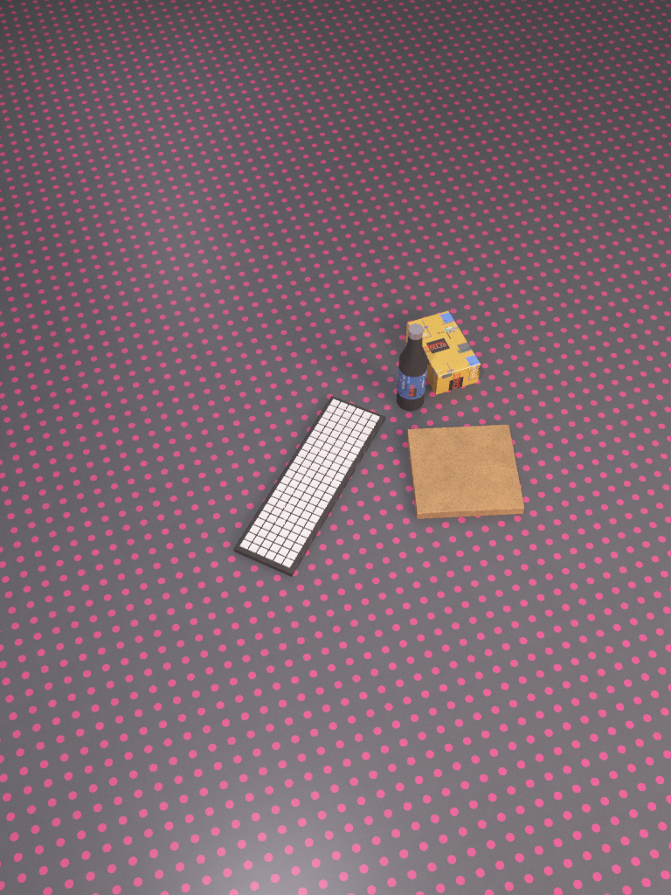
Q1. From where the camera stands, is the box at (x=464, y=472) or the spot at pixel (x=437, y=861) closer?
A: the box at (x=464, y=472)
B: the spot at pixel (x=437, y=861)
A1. B

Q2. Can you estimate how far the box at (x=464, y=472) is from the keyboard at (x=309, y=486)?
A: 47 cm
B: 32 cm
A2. B

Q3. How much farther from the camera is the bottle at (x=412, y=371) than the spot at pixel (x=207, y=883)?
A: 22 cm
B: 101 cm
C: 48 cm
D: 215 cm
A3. C

